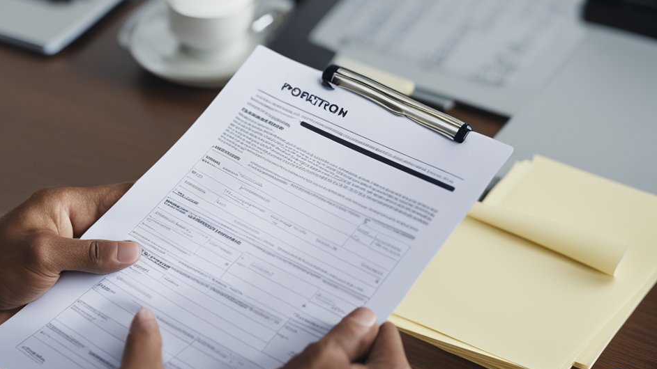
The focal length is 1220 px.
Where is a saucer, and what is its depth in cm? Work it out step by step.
Location: (183, 63)
Edges: (122, 45), (269, 37)
Apparent span = √((269 − 122)² + (45 − 37)²) = 147 px
True span ≈ 12.5 cm
Depth = focal length × true span / apparent span = 1220 × 12.5 / 147 = 103.7 cm
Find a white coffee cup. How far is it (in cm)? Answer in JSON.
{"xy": [209, 5], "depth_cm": 98.0}
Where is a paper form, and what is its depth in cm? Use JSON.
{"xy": [253, 247], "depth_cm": 76.8}
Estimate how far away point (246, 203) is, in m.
0.785
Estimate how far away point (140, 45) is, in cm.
104.3
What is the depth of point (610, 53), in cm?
98.2
